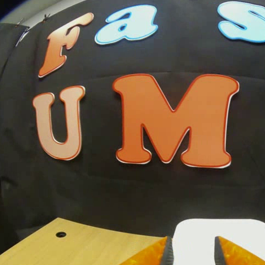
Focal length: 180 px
Input: What distance separates the table at column 57, row 257 from the camera? Use a full sentence.
Output: The table at column 57, row 257 is at a depth of 51.9 cm.
Input: what is distance of the spot at column 62, row 161 to the camera
Use a full sentence.
Output: In this image, the depth of the spot at column 62, row 161 is roughly 68.1 cm.
Input: Camera distance of the spot at column 76, row 258? Use a full sentence.
Output: The spot at column 76, row 258 appears at a camera distance of 52.5 cm.
Input: Which is the far one, the bin lid at column 260, row 246 or the spot at column 105, row 113? Use a full sentence.
Output: In terms of distance to the camera, between the bin lid at column 260, row 246 and the spot at column 105, row 113 the larger belongs to the spot at column 105, row 113.
Input: Estimate the distance from the camera to the spot at column 141, row 76. Use a full sentence.
Output: In camera coordinates, the spot at column 141, row 76 has a depth of 51.5 cm.
Input: How much extra distance from the camera does the spot at column 54, row 102 have compared with the spot at column 204, row 141? Use a full sentence.
Output: Seen from the camera, the spot at column 54, row 102 lies further off than the spot at column 204, row 141 by about 17.5 cm.
Input: depth from camera for the spot at column 161, row 86
Use a full sentence.
Output: In camera coordinates, the spot at column 161, row 86 has a depth of 50.6 cm.
Input: distance from the table at column 57, row 257 to the bin lid at column 260, row 246? Use a full sentence.
Output: Taking depth into account, the table at column 57, row 257 and the bin lid at column 260, row 246 are 74.6 cm apart.
